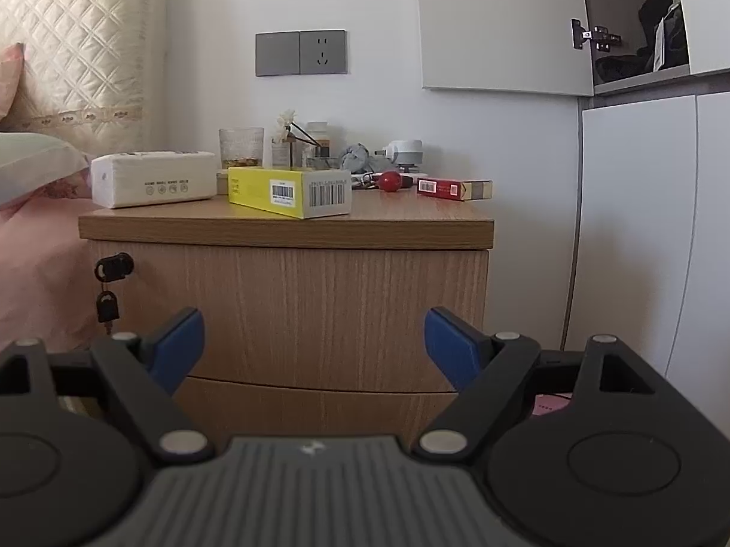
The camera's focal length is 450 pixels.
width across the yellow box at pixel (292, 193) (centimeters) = 4.0
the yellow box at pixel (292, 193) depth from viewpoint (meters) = 0.379
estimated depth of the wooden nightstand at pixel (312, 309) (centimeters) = 39.5
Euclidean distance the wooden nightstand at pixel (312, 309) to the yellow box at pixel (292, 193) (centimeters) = 10.6
